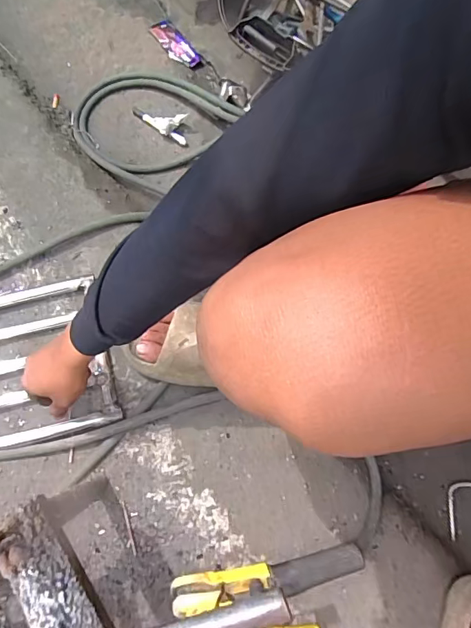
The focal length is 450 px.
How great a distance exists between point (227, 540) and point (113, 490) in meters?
0.17

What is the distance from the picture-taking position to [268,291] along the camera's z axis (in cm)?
21.4

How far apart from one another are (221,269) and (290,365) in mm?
195

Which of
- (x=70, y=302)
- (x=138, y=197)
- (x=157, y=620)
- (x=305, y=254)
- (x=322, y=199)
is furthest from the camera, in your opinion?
(x=138, y=197)

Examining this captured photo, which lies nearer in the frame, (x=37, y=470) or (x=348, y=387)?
(x=348, y=387)

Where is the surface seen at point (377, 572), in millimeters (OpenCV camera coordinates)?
(182, 343, 668)

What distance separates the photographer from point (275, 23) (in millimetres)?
830

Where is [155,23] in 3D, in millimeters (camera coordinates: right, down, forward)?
(-190, -693, 989)

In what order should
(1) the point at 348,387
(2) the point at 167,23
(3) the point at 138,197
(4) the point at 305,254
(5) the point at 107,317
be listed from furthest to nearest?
(2) the point at 167,23 > (3) the point at 138,197 > (5) the point at 107,317 > (4) the point at 305,254 > (1) the point at 348,387

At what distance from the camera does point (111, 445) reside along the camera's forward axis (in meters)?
0.66

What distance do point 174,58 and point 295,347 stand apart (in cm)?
99.5

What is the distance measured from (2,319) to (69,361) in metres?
0.29

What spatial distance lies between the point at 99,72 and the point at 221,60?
0.919 feet

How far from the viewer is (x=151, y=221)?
0.37 m

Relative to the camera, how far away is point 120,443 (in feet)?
2.18

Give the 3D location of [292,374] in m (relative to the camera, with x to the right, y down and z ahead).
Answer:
(0.023, 0.025, 0.201)

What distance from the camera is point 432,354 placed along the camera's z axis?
20.0 cm

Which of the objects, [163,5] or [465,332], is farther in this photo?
[163,5]

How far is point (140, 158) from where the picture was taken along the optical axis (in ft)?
2.94

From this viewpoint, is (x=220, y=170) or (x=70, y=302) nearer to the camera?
(x=220, y=170)

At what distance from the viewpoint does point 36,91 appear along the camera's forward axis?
0.90 metres

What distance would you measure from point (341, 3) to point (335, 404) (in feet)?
2.86

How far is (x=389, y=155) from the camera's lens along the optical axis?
10.01 inches
